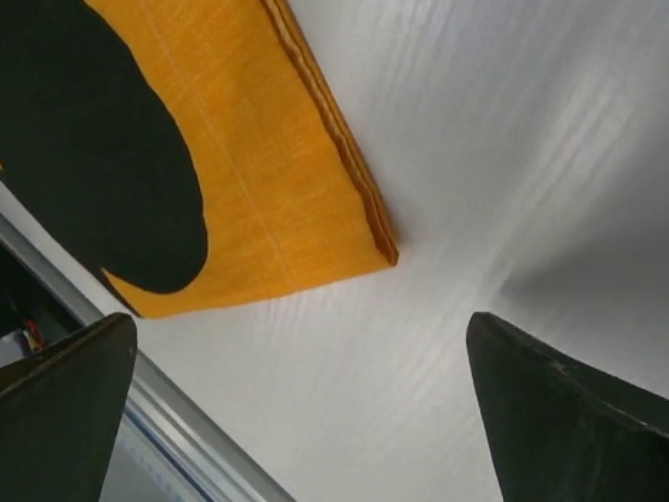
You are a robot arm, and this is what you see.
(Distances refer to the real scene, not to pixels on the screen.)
As the crow flies, the spot at pixel column 246, row 333 to the spot at pixel column 262, row 27 is thirteen centimetres.
In the depth comparison of the spot at pixel column 123, row 336 and the spot at pixel column 246, row 333, the closer one is the spot at pixel column 123, row 336.
Along the camera's viewing axis, the spot at pixel column 236, row 323 is twenty-four centimetres out.
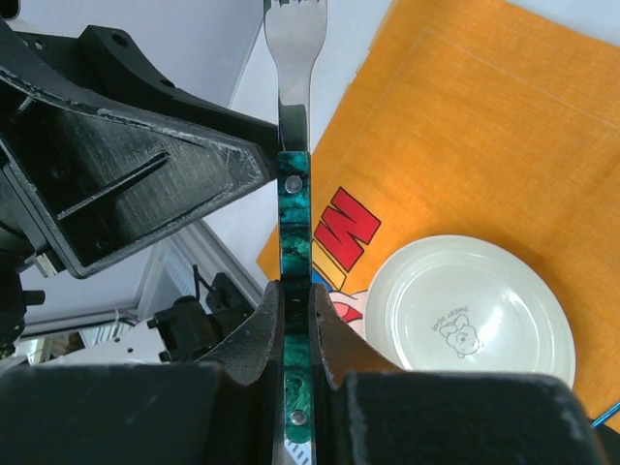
As the crow flies, the spot at pixel column 395, row 170 to the spot at pixel column 259, row 245 is twenty-five centimetres.
In the depth comparison of the spot at pixel column 259, row 245 and the spot at pixel column 386, row 317, the closer one is the spot at pixel column 386, row 317.
Along the camera's viewing axis, the spot at pixel column 157, row 293 is seventy-eight centimetres out.
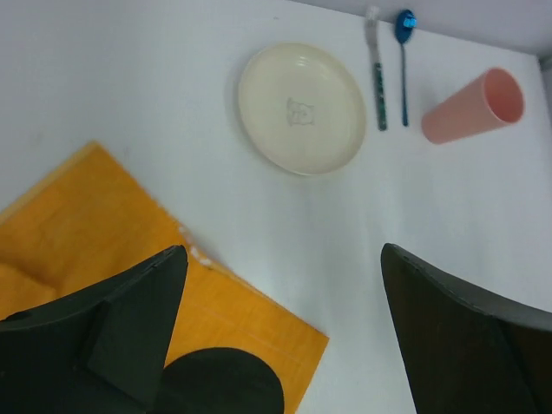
As the crow flies, the spot at pixel column 272, row 167 to the spot at pixel column 314, row 376 is twenty-eight centimetres.
In the depth comparison of the spot at pixel column 117, row 279 and the spot at pixel column 314, row 376, the closer one is the spot at pixel column 117, row 279.
Along the camera's viewing axis, the spot at pixel column 181, row 69 is forty-five centimetres out.
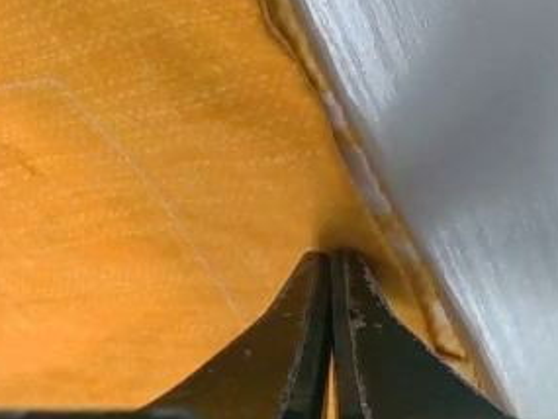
As the crow flies, the spot at pixel column 261, row 98 to the spot at pixel column 208, row 263 is five centimetres.
In the depth comparison of the spot at pixel column 488, row 325 and the spot at pixel column 20, row 322, the closer one is the spot at pixel column 488, row 325.
Along the camera's viewing axis, the spot at pixel column 376, row 206 is thirteen centimetres out.
